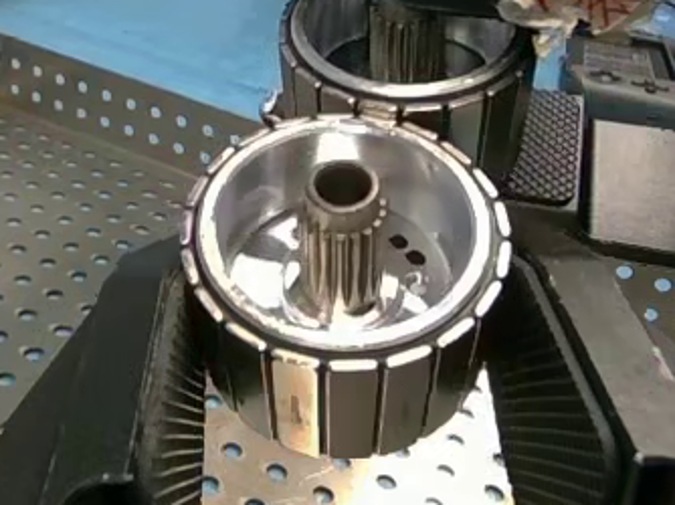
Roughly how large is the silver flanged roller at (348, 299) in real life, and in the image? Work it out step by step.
Physical span: about 3.7 cm
Edge pixels: (336, 118), (360, 455)
Span in pixels = sqrt((360 - 336)^2 + (455 - 118)^2) = 338 px
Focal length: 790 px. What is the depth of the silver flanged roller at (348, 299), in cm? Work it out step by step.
Distance from the camera = focal length * physical span / span in pixels = 790 * 3.7 / 338 = 8.6 cm
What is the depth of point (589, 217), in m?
0.128
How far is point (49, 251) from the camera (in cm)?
33.1
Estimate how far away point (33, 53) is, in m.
0.448
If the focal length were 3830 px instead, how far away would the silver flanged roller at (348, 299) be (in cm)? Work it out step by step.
Distance from the camera = focal length * physical span / span in pixels = 3830 * 3.7 / 338 = 41.9 cm
